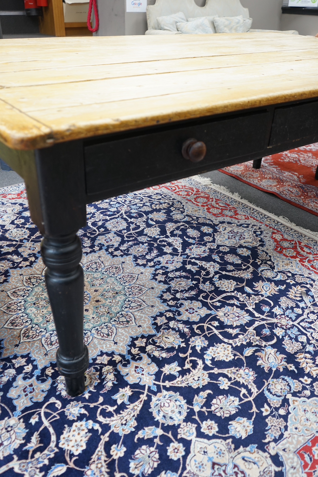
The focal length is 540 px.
The dark wooden leg foot at <66, 306> sits 4.7 feet from the camera.
The Euclidean distance from the table drawer at <167, 151> to the dark wooden leg foot at <66, 306> measures 1.6 feet.
The table drawer at <167, 151> lies at roughly 4.6 feet from the camera.
Pixel <72, 152> lies at a distance from pixel <258, 348> of about 3.2 feet.
